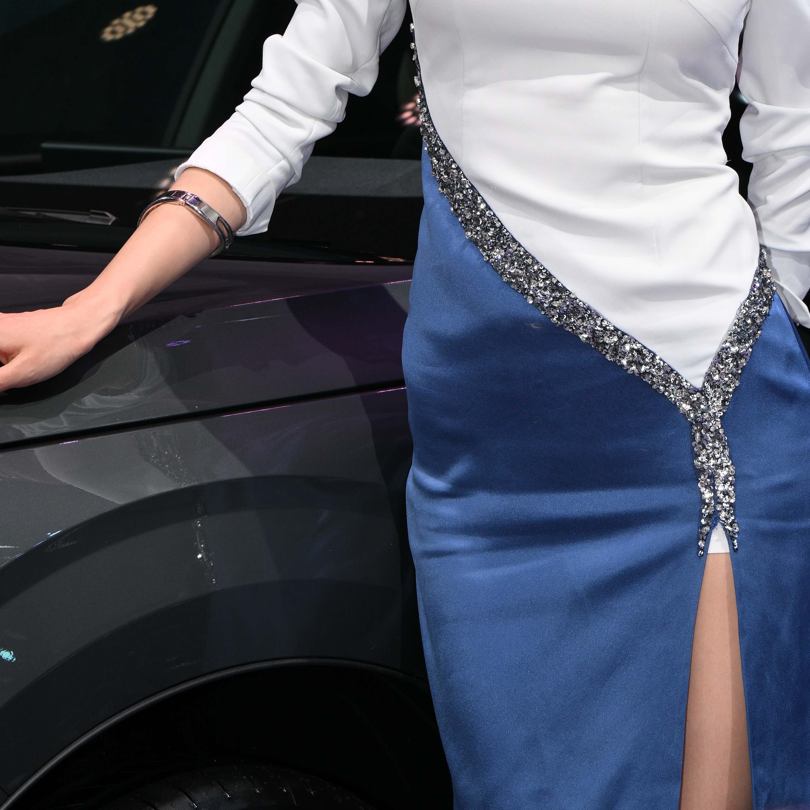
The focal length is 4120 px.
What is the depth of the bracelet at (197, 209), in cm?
303.0
